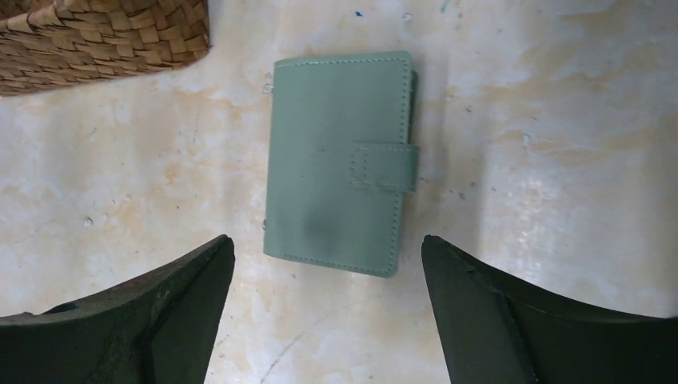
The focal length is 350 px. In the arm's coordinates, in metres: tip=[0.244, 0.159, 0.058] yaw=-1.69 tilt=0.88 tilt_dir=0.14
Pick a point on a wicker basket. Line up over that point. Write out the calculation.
Wicker basket: pixel (73, 42)
Going straight down, the gripper lands at: (347, 233)
Error right in the picture ≈ -0.127 m
Error up in the picture ≈ 0.094 m
Picture right, in the arm's axes = (cos(yaw), sin(yaw)) = (cos(-1.69), sin(-1.69)) = (-0.119, -0.993)
Picture up, in the arm's axes = (-sin(yaw), cos(yaw)) = (0.993, -0.119)
Move = error right × picture right + error up × picture up = -0.127 × (-0.119, -0.993) + 0.094 × (0.993, -0.119) = (0.108, 0.115) m
New position = tip + move = (0.244, 0.159) + (0.108, 0.115) = (0.352, 0.274) m
Length of the move = √(0.108² + 0.115²) = 0.158 m
Lined up to begin with (within 0.02 m)? 0.158 ≥ 0.02, so no
